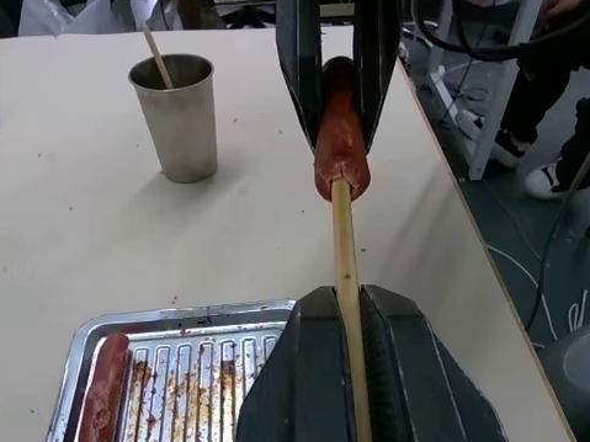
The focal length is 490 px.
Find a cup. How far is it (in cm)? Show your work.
Position in the image: (174, 116)
Edge pixels: (170, 54), (176, 181)
Size in the image = √((176 − 170)² + (181 − 54)²) = 127 px
Real size ≈ 10.4 cm
Depth = focal length × real size ÷ size in the image = 490 × 10.4 ÷ 127 = 40.1 cm
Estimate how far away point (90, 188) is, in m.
0.392
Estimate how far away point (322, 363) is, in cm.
6.7
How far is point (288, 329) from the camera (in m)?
0.076
